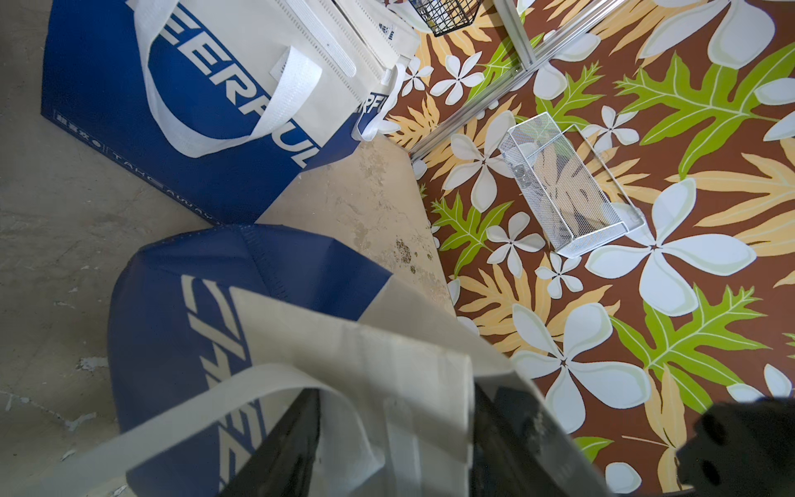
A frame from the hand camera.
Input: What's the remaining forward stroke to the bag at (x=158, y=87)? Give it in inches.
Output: about 7.9 inches
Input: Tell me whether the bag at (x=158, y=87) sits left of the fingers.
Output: yep
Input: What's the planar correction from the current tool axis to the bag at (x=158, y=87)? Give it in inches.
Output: left by 7.8 inches, up by 3.6 inches
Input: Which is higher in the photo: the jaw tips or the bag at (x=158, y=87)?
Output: the bag at (x=158, y=87)
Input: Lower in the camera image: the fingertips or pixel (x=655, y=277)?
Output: the fingertips
